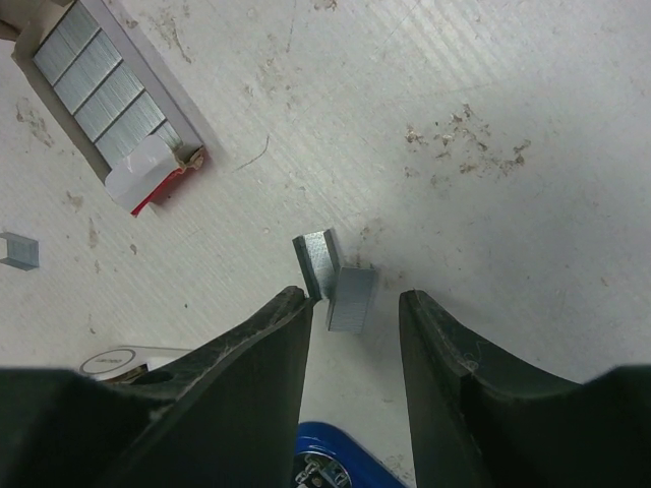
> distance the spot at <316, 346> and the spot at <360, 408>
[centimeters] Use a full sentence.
The estimated distance from the spot at <360, 408> to the spot at <316, 346> is 3.0 centimeters.
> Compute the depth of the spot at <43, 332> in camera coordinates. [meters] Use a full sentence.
The spot at <43, 332> has a depth from the camera of 0.220 meters.
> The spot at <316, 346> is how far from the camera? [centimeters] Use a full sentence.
Seen from the camera, the spot at <316, 346> lies at a depth of 17.3 centimeters.
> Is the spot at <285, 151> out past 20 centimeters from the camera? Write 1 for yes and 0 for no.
0
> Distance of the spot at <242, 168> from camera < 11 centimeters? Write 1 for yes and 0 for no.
0
